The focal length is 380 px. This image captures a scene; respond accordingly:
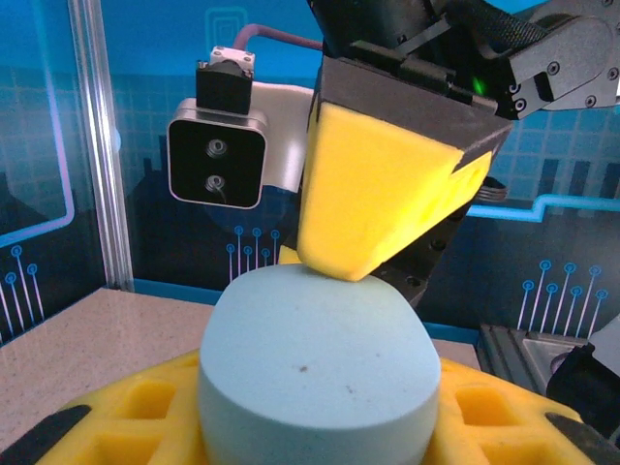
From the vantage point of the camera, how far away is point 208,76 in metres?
0.152

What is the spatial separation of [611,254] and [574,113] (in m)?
0.226

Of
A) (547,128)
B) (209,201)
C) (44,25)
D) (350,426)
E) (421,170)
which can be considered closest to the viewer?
(350,426)

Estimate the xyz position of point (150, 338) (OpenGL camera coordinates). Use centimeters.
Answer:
(-25.3, -16.9, -59.5)

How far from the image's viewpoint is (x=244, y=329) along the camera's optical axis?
6.0 centimetres

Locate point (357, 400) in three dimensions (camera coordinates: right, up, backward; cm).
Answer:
(0.6, -2.2, -4.9)

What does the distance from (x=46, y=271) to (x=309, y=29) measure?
601 millimetres

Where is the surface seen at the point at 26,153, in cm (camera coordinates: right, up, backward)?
(-44.8, 12.4, -59.0)

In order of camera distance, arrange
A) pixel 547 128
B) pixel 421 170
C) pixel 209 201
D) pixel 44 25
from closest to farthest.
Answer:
pixel 421 170 → pixel 209 201 → pixel 547 128 → pixel 44 25

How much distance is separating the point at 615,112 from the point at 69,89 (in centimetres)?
86.3

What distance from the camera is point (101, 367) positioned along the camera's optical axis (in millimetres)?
524

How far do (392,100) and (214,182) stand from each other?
10.0cm

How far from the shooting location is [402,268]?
6.53 inches

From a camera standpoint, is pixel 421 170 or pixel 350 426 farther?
pixel 421 170

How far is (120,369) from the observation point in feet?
1.708

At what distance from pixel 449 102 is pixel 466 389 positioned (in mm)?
75

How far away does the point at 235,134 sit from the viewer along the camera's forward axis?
157mm

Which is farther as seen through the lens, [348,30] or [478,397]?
[348,30]

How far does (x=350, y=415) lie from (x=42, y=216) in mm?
740

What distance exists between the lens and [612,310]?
0.602 meters

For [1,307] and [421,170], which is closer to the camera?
[421,170]

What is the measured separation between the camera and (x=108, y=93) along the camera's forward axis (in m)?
0.687

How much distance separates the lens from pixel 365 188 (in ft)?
0.269
